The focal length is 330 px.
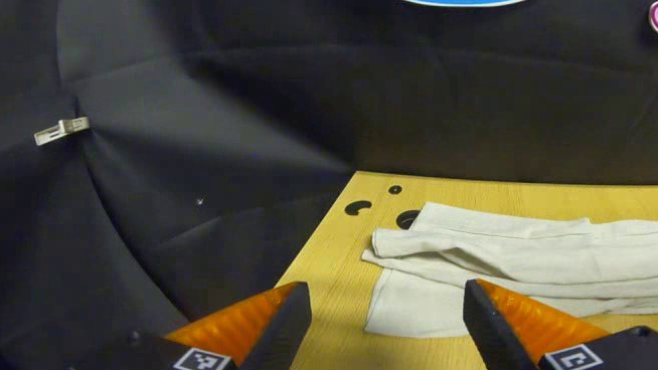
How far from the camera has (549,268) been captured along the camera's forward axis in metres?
0.333

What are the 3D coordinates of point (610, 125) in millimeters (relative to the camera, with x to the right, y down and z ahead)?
(414, -86, 336)

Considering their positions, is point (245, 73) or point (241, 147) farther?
point (241, 147)

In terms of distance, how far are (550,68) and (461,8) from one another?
150 millimetres

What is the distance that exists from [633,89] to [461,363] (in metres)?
0.457

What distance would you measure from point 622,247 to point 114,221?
83.9 centimetres

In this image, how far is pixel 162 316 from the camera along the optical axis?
0.567m

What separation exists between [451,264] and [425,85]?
277 millimetres

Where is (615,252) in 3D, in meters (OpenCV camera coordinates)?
(0.390, 0.131, 0.313)

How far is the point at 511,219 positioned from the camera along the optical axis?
441 mm

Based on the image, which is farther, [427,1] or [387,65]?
[387,65]

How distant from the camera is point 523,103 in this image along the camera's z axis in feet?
1.220

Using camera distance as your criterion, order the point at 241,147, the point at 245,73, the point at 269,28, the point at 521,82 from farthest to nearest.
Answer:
the point at 241,147 → the point at 245,73 → the point at 269,28 → the point at 521,82

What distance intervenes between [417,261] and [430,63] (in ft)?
0.969

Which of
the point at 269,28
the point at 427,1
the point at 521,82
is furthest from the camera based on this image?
the point at 269,28

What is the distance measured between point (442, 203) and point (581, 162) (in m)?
0.257

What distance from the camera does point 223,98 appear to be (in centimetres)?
52.2

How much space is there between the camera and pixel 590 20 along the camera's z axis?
241 millimetres

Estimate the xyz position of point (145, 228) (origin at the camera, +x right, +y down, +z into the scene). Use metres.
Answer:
(-0.356, 0.106, 0.547)

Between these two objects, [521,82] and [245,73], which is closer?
[521,82]

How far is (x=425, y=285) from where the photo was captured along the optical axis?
1.203ft

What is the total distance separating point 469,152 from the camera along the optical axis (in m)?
0.486

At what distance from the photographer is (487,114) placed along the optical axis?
41.1 cm
